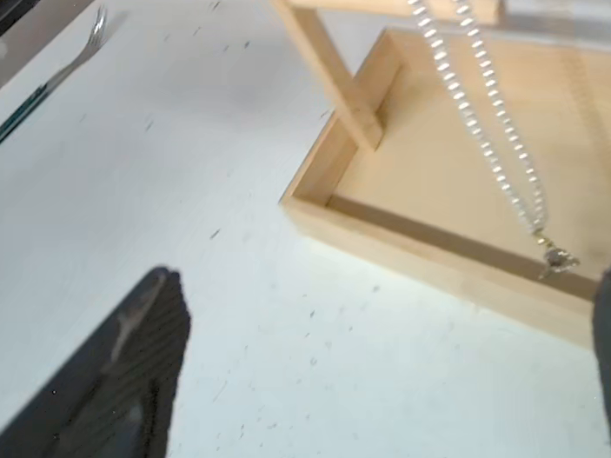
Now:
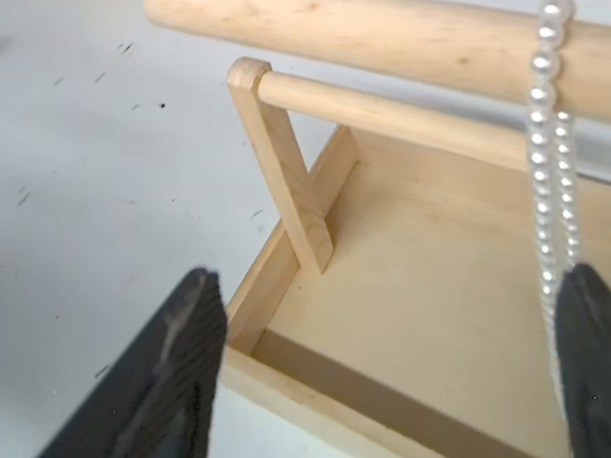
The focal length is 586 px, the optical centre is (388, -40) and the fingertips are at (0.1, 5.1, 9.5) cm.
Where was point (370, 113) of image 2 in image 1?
[371, 0]
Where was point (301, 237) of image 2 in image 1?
[351, 121]
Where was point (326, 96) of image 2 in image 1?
out of view
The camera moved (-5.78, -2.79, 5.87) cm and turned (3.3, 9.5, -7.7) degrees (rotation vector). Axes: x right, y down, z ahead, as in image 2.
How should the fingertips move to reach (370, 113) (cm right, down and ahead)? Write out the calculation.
Same point in image 1: (371, 0)
Lens distortion: small
Without the rotation = (371, 0) rotated by (-3.3, -9.5, 7.7) degrees = (265, 26)
Disparity in x = 265 - 370 = -105 px
Pixels from centre = 265 - 388 = -123 px
Depth = (focal length × move right - pixels from centre × move ahead) / disparity = (586 × (-5.78) - (-123) × 5.87) / (-105) = (-3387.08 - (-722.01)) / (-105) = -2665.07 / (-105) = 25.4 cm
Right of the camera ≈ -0.8 cm
Down from the camera ≈ 6.2 cm
Offset = (right, down, depth) - fingertips = (-0.8, 6.2, 25.4) - (0.1, 5.1, 9.5) = (-0.9, 1.1, 15.9) cm
Is that point where the fingertips would close? no
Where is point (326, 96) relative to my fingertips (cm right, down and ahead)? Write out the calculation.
Same point in image 1: out of view, so can't triangulate
Estimated depth ≈ 26.3 cm
Right of the camera ≈ -2.8 cm
Down from the camera ≈ 5.7 cm
Offset = (right, down, depth) - fingertips = (-2.8, 5.7, 26.3) - (0.1, 5.1, 9.5) = (-2.9, 0.6, 16.8) cm
Is that point where the fingertips would close? no
